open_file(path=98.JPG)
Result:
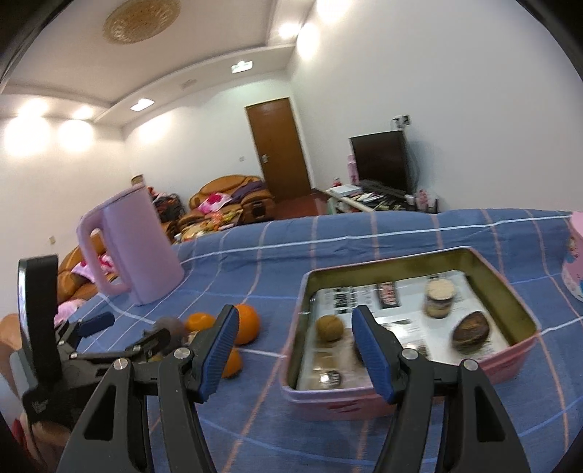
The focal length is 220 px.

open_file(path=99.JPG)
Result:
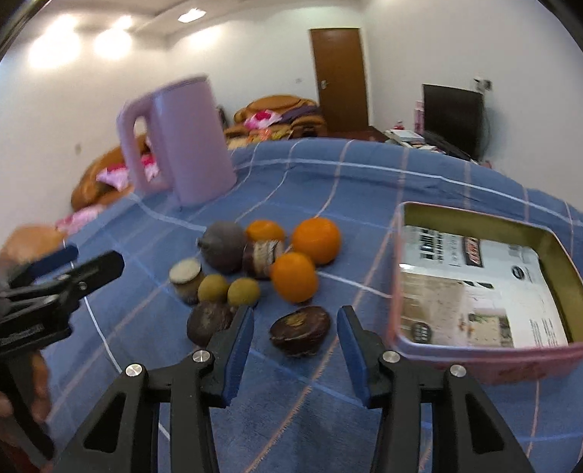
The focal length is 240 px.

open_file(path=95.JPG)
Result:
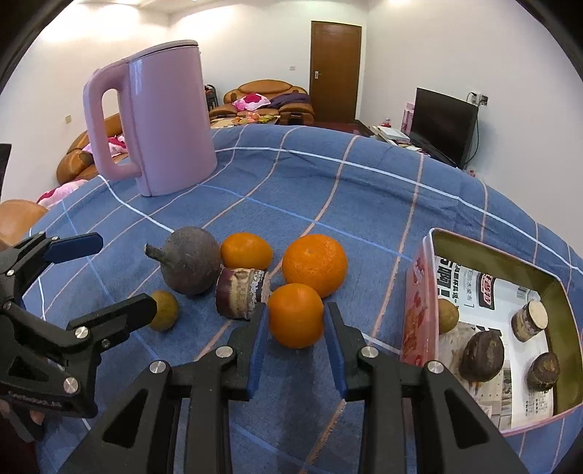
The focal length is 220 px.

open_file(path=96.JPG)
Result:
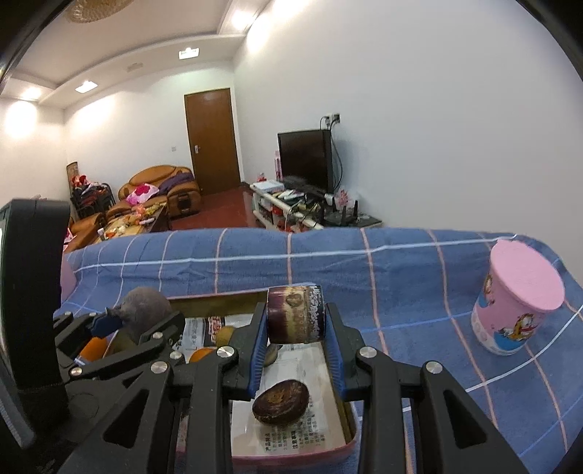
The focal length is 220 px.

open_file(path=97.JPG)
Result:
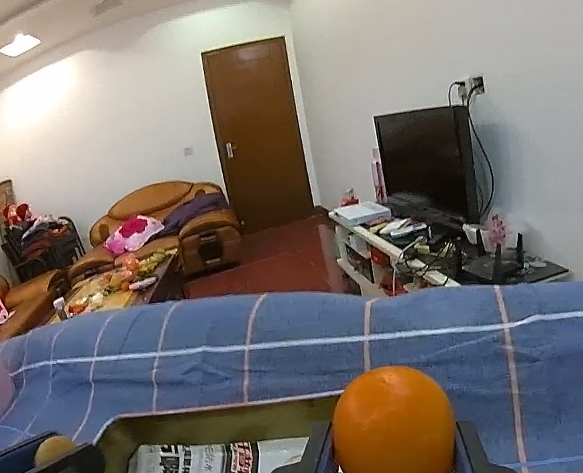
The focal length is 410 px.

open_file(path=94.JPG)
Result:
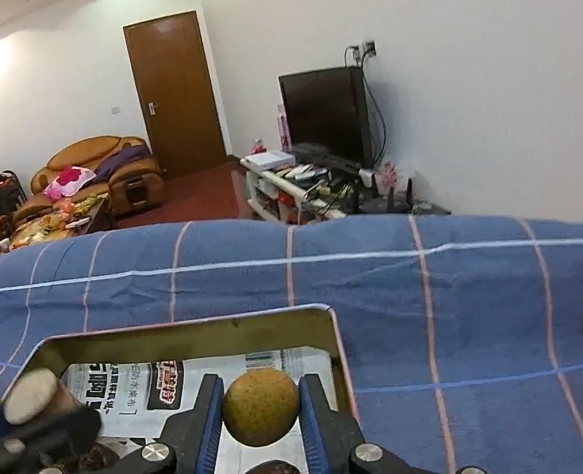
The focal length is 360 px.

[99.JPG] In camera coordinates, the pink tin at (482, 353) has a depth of 9 cm.
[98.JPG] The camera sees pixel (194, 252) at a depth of 45 cm.
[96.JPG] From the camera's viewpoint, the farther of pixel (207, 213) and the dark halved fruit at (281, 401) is pixel (207, 213).
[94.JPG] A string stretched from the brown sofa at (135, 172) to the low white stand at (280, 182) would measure 189 cm.
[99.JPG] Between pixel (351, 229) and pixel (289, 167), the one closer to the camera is pixel (351, 229).
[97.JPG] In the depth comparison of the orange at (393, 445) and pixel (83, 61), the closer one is the orange at (393, 445).
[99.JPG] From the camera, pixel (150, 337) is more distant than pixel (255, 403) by 5 cm.
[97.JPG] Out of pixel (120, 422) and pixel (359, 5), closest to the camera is pixel (120, 422).
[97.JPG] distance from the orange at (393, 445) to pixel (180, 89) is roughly 455 cm
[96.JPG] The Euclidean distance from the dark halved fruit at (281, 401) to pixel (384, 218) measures 130 cm.
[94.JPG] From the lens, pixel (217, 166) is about 442 cm away.
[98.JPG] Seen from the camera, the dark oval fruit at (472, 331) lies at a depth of 13 cm.
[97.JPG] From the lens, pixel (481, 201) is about 152 cm away.
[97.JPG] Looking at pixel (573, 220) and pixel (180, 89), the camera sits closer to pixel (573, 220).
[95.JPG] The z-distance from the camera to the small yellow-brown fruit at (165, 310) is 13 cm.
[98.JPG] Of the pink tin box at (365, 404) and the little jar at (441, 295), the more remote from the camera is the little jar.
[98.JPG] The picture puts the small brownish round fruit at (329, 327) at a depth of 20 cm.
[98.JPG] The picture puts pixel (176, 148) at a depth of 363 cm.
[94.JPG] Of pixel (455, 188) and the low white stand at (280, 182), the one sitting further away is the low white stand at (280, 182).
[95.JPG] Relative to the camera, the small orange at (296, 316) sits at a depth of 12 cm.
